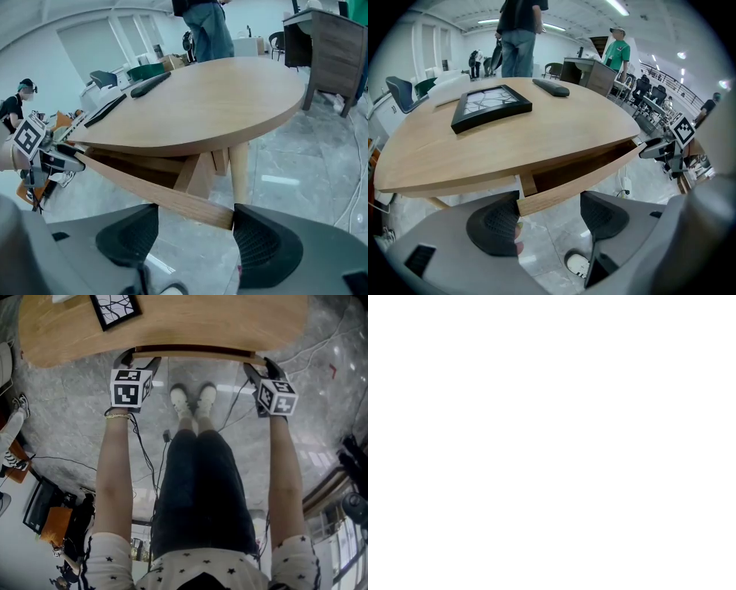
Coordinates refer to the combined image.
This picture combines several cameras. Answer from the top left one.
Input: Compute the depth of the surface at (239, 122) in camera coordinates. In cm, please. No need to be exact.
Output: 8 centimetres
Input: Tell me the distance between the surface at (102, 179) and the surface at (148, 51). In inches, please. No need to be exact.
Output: 173 inches
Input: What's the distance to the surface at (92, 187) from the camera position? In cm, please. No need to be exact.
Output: 82 centimetres
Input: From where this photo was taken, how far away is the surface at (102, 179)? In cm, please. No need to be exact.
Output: 84 centimetres
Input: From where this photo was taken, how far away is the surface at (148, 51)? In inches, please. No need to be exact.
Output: 126 inches
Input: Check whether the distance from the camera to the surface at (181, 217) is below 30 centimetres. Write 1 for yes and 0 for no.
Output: 0
